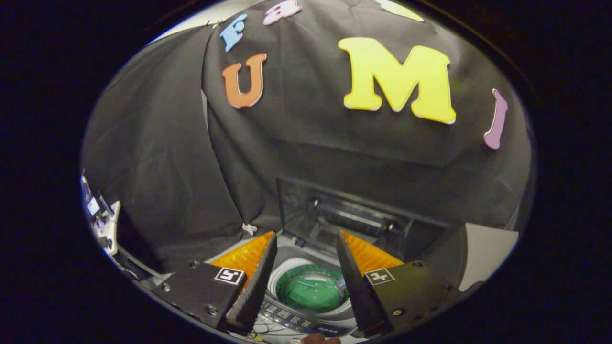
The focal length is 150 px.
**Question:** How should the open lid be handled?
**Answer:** Hold it by its edge and lower it gently so it doesn't slam.

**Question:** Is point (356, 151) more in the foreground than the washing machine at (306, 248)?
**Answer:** no

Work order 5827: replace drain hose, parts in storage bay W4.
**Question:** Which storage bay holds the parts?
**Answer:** Bay W4

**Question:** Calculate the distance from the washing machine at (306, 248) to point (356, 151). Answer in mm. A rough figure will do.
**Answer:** about 392 mm

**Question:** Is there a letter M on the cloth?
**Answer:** Yes, there is.

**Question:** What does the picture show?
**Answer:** A fisheye view of a two-fingered gripper over an open top-loading machine, with colourful letters on a black cloth behind it.

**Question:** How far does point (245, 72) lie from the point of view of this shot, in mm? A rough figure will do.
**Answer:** about 516 mm

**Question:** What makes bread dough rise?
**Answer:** Yeast

